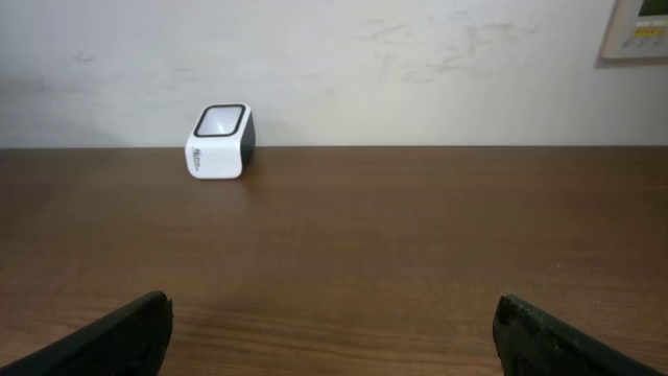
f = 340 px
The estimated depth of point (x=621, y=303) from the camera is 29.2 centimetres.
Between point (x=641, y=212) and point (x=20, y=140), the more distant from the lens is point (x=20, y=140).
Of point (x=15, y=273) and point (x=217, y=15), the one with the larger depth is point (x=217, y=15).
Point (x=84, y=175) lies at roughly 59.2 centimetres from the camera.
